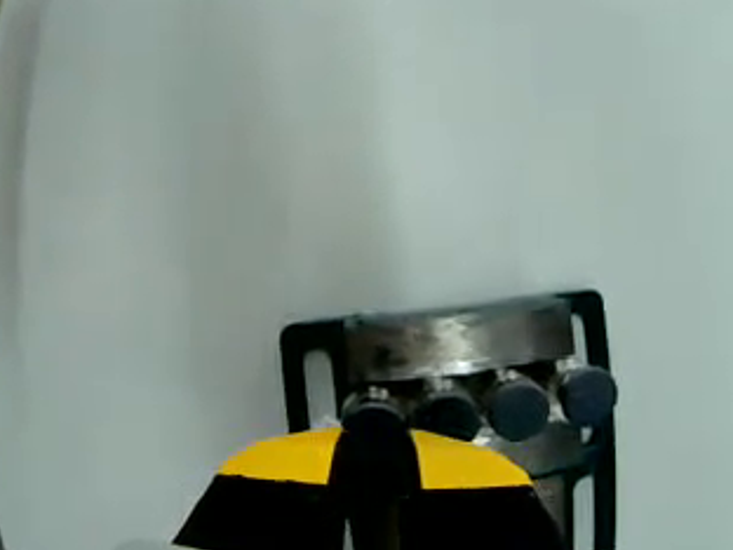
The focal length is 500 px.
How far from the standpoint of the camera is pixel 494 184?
210 mm

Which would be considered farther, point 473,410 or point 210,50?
point 210,50

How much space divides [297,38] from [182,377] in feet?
0.55

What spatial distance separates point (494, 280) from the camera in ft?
0.68

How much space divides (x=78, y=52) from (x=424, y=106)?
0.19m

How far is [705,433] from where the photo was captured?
0.20 meters

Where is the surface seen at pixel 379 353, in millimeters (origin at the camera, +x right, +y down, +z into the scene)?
(4, 26, 163)

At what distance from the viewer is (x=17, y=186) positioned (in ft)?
0.72

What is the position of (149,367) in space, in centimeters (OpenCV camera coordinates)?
(-9.7, 4.5, 20.9)

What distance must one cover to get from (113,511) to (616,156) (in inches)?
11.65

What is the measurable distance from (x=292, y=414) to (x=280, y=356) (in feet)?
0.08

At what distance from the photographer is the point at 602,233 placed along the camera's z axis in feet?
0.68

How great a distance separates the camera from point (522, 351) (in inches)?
6.33

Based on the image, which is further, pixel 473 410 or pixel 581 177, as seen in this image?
pixel 581 177

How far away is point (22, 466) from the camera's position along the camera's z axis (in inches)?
8.15

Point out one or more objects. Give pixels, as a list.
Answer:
- end stopper (370, 419)

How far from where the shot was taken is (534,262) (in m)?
0.21
